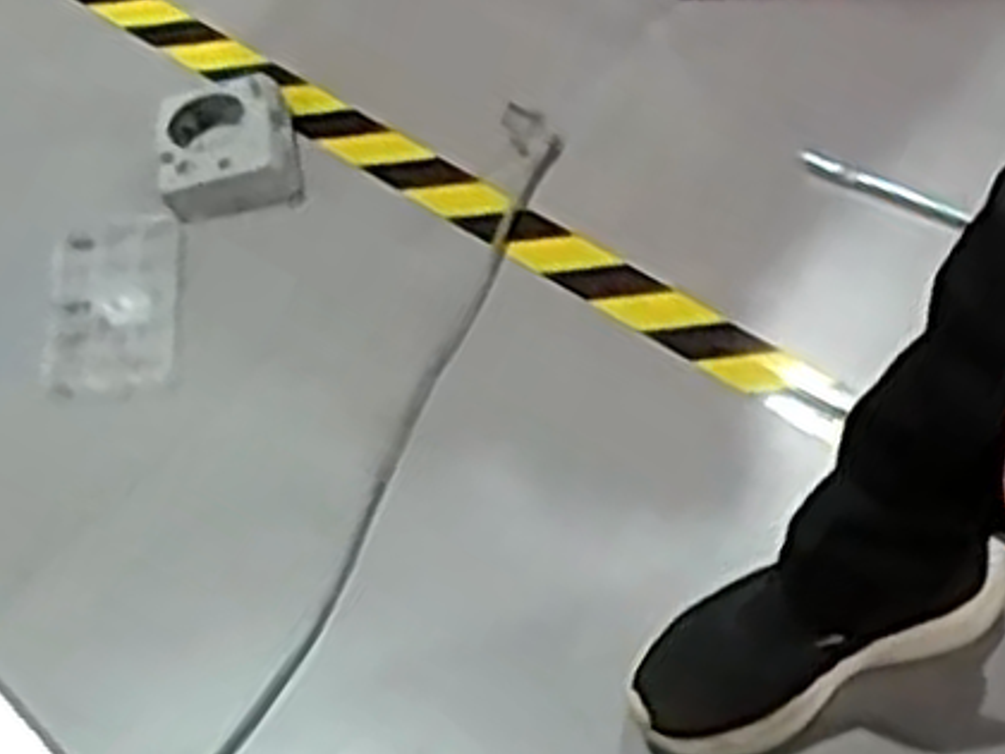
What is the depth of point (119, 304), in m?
1.257
